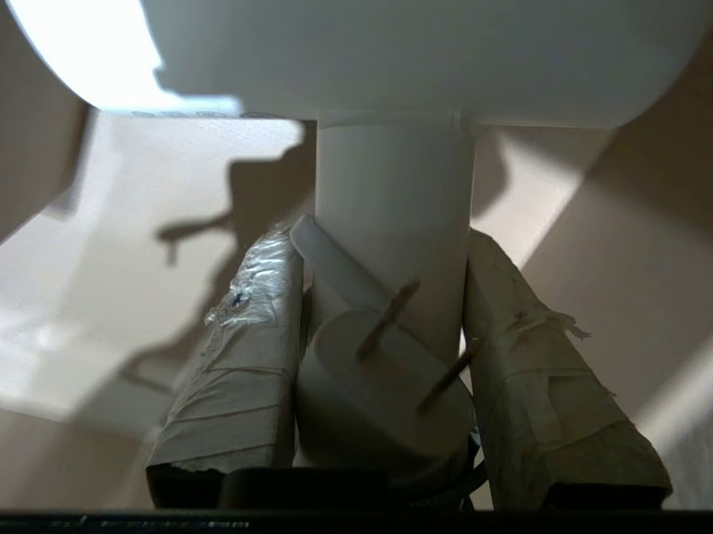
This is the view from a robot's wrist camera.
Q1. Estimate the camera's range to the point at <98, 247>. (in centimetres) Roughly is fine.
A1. 25 cm

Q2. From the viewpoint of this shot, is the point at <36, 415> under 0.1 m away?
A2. no

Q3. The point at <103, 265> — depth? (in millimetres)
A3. 260 mm

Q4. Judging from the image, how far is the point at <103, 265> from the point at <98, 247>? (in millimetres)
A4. 11 mm

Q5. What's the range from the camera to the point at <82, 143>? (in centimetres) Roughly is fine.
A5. 23 cm

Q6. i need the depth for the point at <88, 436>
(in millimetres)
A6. 311 mm

